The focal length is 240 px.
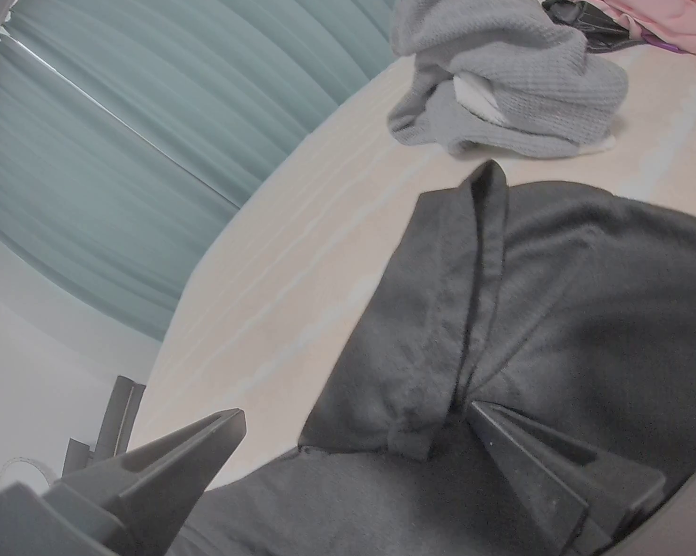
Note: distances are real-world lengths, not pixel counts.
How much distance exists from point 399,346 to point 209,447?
83 millimetres

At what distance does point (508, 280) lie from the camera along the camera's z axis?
0.09 m

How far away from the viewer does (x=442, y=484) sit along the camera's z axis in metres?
0.06

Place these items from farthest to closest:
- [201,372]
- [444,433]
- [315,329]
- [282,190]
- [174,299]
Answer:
[174,299] > [282,190] > [201,372] > [315,329] > [444,433]

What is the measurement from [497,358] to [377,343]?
2.10 inches

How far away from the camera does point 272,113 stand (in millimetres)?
1060

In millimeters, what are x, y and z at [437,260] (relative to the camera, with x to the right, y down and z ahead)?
(41, -8, 110)

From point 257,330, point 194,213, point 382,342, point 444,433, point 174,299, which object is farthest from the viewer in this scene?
point 174,299

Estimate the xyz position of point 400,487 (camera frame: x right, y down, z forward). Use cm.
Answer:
(1.9, 7.6, 7.0)

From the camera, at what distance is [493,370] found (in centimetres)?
7.6

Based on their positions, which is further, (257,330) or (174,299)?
(174,299)

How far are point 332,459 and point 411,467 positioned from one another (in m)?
0.04

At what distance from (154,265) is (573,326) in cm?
202.6

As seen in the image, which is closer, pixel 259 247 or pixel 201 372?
pixel 201 372

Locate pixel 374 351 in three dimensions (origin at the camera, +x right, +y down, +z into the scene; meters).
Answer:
(0.012, 0.034, 0.110)

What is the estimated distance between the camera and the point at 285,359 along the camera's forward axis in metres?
0.17

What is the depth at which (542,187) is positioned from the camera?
0.09 metres

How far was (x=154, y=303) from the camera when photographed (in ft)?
5.55

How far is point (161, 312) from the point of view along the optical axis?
1766 millimetres

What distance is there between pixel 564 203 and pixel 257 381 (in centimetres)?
22.7

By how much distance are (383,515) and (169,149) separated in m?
1.58

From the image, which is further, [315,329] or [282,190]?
[282,190]

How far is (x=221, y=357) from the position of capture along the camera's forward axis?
0.27 metres
